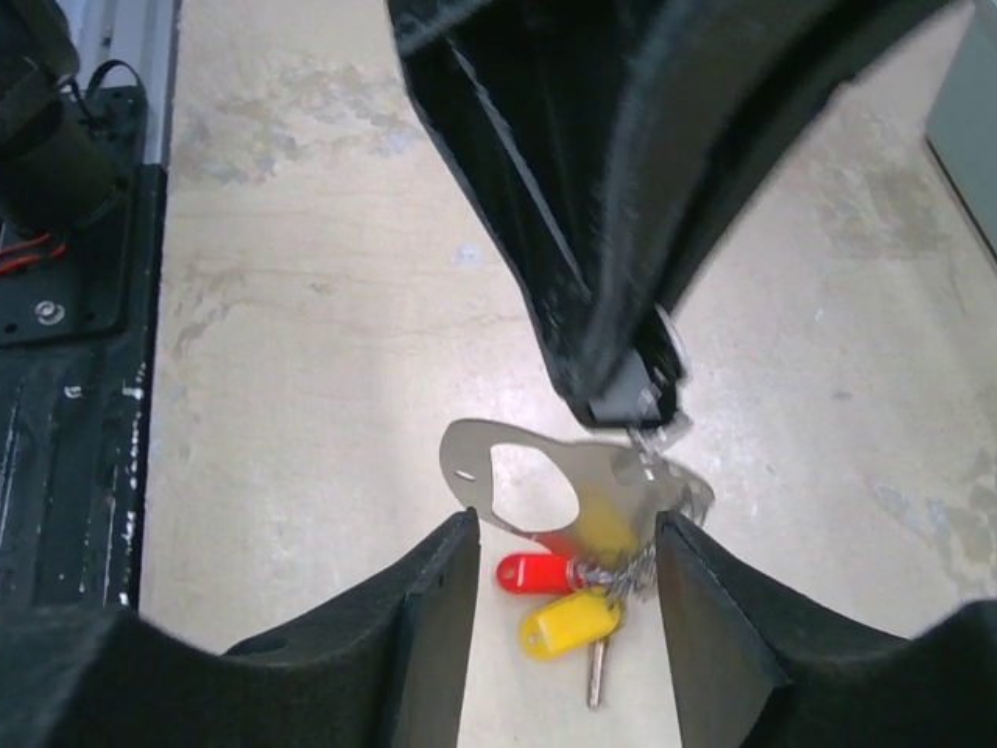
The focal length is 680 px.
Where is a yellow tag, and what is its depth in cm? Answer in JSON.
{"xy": [580, 619], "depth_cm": 29.8}
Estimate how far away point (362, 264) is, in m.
0.407
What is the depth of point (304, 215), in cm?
42.3
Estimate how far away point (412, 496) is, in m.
0.341
